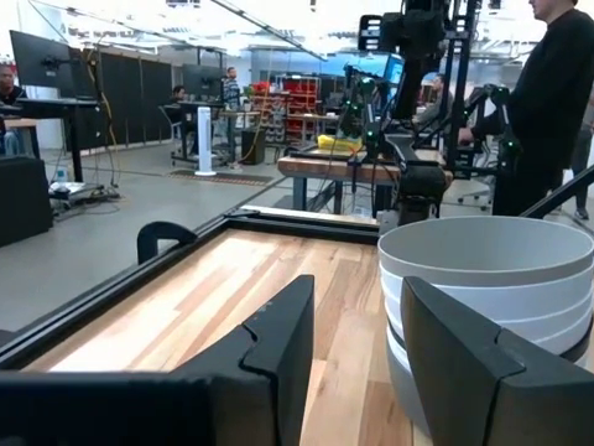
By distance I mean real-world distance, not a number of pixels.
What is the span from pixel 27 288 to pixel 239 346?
9.185ft

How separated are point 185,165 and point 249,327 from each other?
5889 millimetres

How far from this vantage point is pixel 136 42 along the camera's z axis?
5.067m

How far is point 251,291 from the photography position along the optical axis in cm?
55.6

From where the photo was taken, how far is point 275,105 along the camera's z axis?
5054 mm

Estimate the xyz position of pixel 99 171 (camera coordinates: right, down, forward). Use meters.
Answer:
(-2.245, -0.587, 4.752)

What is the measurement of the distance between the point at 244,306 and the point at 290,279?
102 millimetres

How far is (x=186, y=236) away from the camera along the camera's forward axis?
2.232 ft

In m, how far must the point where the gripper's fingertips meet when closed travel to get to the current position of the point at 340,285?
0.481

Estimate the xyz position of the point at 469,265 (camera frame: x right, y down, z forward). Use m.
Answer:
(0.163, 0.040, 0.366)

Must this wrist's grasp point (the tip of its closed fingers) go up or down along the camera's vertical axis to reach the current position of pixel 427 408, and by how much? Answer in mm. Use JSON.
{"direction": "down", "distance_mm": 21}

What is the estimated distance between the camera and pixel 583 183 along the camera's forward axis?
635 mm

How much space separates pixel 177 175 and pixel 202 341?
515.6 centimetres

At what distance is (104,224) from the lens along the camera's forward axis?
11.586 ft

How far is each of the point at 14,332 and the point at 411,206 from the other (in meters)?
2.023

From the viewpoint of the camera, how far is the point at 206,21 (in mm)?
5068

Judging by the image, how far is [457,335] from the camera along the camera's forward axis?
7.0cm

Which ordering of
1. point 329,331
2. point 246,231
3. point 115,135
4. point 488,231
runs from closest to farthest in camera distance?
1. point 488,231
2. point 329,331
3. point 246,231
4. point 115,135

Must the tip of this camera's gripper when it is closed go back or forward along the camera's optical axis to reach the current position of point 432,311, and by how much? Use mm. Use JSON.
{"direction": "back", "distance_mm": 27}

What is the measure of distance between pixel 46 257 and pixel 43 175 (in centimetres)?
78.3

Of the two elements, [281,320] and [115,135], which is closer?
[281,320]

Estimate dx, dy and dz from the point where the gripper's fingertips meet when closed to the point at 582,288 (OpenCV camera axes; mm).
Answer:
(161, 21, 129)

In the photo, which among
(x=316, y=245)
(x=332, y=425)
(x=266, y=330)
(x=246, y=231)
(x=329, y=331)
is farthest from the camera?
(x=246, y=231)

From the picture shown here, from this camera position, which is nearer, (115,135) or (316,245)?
(316,245)

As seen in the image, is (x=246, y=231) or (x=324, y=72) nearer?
(x=246, y=231)

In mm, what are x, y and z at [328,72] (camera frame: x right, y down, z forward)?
(396, -1856, 4939)

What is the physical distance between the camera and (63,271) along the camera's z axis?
261.2 centimetres
